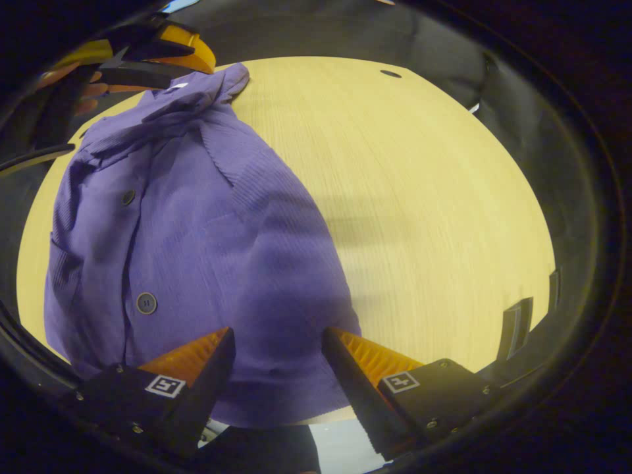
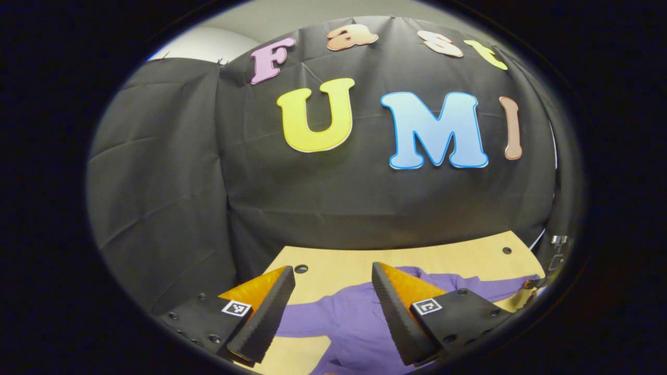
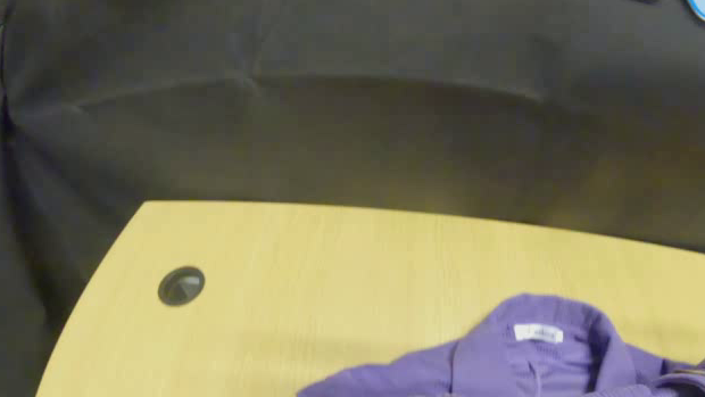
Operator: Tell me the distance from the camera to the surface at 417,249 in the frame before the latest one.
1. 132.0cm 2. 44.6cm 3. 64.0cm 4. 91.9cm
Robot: 3
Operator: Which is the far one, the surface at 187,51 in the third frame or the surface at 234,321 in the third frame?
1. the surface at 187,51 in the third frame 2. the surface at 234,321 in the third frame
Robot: 1
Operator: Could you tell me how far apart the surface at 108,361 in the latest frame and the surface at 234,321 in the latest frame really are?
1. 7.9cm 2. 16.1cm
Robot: 2
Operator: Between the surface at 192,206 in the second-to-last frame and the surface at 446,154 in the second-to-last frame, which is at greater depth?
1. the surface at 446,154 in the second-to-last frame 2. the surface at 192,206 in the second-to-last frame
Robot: 2
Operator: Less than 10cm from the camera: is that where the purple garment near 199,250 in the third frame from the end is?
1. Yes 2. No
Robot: 2
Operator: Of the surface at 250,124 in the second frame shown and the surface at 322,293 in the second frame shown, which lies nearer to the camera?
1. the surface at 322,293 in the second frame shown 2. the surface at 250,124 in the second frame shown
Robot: 1
